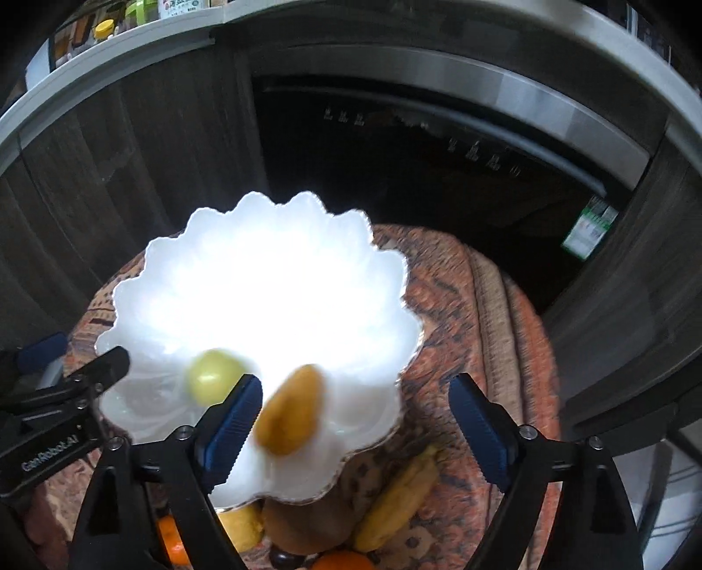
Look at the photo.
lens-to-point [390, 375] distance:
18 cm.
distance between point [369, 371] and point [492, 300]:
17 cm.
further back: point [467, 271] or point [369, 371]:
Point [467, 271].
